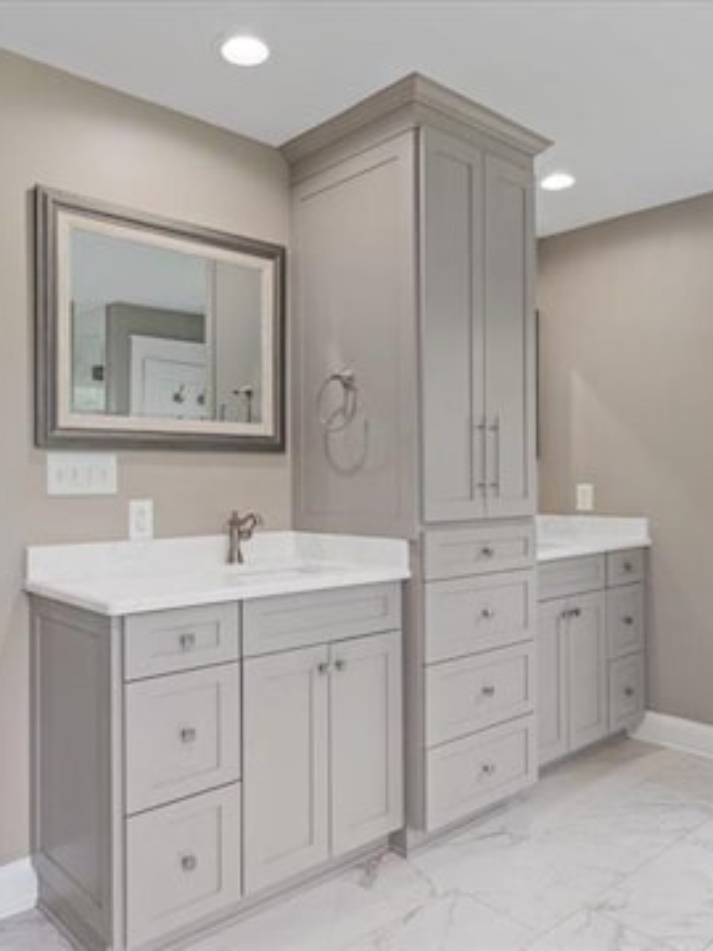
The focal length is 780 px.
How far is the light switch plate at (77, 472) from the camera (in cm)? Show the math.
Edges: (46, 474), (118, 473)
Actual span ≈ 21.5 cm
Apparent span = √((118 − 46)² + (474 − 473)²) = 72 px
Depth = focal length × actual span / apparent span = 780 × 21.5 / 72 = 232.9 cm
